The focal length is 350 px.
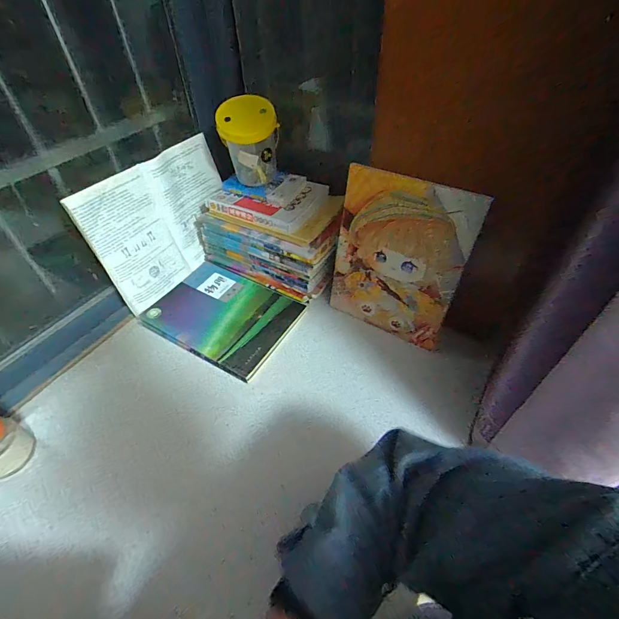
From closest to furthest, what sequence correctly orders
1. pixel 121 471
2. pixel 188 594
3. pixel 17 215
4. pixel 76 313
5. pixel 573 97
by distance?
pixel 573 97 < pixel 188 594 < pixel 121 471 < pixel 17 215 < pixel 76 313

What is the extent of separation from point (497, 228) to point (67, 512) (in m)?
0.763

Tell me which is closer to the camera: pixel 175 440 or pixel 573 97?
pixel 573 97

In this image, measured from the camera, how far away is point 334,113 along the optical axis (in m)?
0.860

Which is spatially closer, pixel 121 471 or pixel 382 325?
pixel 121 471

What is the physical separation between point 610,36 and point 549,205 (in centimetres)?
16.1

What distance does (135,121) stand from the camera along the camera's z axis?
28.74 inches

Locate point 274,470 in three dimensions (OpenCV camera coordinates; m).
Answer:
(-0.055, 0.252, 0.548)

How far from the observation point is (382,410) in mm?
600

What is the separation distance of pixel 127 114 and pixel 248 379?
23.23 inches

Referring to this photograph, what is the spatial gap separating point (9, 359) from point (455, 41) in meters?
0.941

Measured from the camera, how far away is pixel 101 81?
0.652 metres

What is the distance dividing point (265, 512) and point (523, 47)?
0.698 metres

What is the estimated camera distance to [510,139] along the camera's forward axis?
0.467 meters

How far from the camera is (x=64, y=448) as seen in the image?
58.2 cm

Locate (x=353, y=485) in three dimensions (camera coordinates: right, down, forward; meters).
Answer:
(0.042, 0.168, 0.333)

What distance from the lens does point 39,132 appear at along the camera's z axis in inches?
23.65

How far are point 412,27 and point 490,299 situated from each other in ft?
1.548

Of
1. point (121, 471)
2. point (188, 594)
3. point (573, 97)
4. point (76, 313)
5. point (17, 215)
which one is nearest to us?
point (573, 97)

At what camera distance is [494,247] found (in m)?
0.544

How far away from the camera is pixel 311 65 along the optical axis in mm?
807

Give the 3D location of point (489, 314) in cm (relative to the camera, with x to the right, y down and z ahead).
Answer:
(31.3, 0.9, 60.5)

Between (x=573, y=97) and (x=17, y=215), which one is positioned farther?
(x=17, y=215)
